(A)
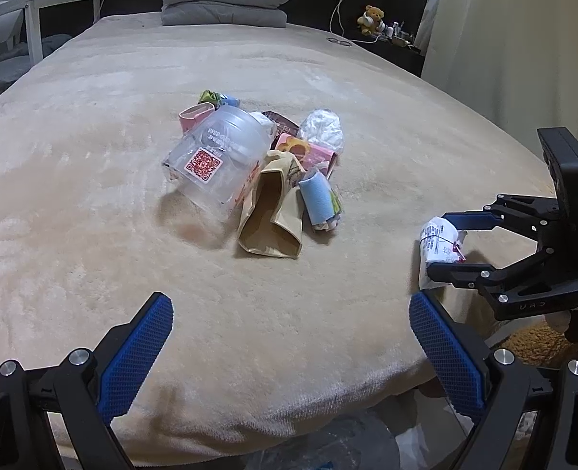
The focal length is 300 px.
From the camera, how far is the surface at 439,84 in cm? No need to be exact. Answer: I'd estimate 168 cm.
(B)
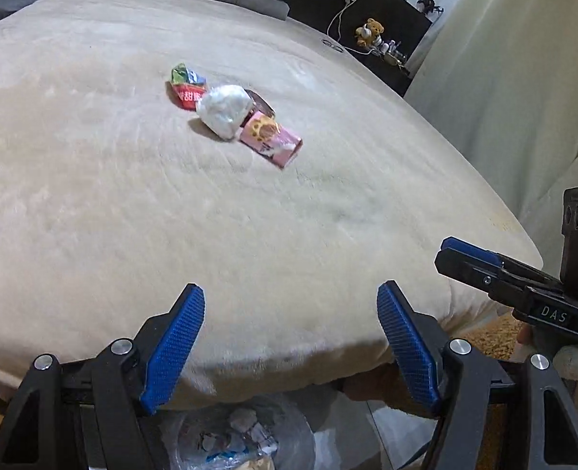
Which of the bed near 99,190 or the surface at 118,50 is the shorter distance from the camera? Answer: The bed near 99,190 is nearer.
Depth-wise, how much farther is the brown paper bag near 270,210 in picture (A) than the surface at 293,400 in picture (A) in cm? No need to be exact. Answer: About 4 cm.
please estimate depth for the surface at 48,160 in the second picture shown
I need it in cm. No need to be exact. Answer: Looks like 18 cm.
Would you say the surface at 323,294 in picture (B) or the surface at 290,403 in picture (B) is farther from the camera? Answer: The surface at 290,403 in picture (B) is the farther one.
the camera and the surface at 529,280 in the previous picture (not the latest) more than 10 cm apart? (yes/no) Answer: yes
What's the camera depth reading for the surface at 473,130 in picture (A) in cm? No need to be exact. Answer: Depth: 65 cm.
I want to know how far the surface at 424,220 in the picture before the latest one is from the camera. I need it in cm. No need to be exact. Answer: That's 31 cm.
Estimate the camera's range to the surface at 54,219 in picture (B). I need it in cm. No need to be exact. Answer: The surface at 54,219 in picture (B) sits about 16 cm away.
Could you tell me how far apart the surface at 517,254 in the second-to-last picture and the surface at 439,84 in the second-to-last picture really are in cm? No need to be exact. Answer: I get 188 cm.
